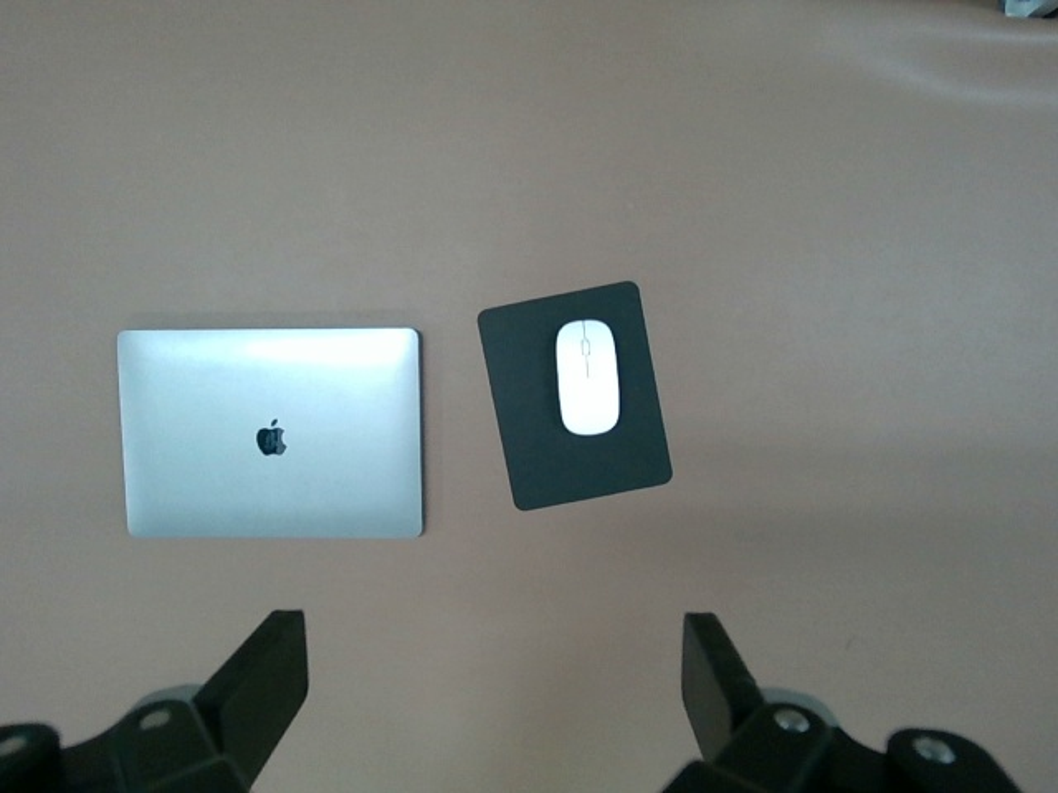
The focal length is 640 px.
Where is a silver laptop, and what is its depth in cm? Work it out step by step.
Location: (262, 433)
Opposite edges: (123, 435), (421, 433)
Span in pixels = √((421 - 123)² + (435 - 433)²) = 298 px
True span ≈ 30.5 cm
Depth = focal length × true span / span in pixels = 640 × 30.5 / 298 = 65.5 cm
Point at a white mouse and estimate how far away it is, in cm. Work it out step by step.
Location: (586, 354)
Opposite edges: (583, 319), (592, 434)
Span in pixels = √((592 - 583)² + (434 - 319)²) = 115 px
True span ≈ 11.5 cm
Depth = focal length × true span / span in pixels = 640 × 11.5 / 115 = 64.0 cm
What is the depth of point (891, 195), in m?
0.635
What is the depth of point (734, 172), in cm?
63.4
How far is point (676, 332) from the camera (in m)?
0.644
